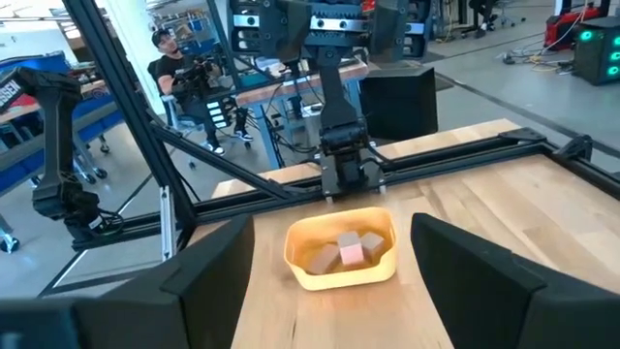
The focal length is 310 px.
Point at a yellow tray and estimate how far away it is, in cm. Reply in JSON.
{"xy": [313, 232], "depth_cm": 49.1}
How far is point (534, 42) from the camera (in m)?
4.359
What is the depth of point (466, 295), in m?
0.077
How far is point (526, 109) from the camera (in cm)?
268.3
